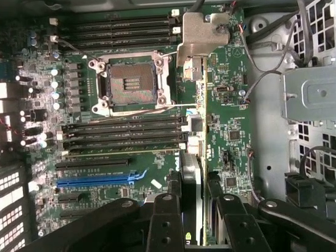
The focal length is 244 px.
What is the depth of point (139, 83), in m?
0.297
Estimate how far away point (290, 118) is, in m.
0.220
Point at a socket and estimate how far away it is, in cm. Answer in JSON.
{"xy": [131, 83], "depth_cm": 29.7}
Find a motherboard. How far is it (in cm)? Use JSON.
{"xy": [230, 135], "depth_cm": 30.2}
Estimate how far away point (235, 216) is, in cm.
8.8
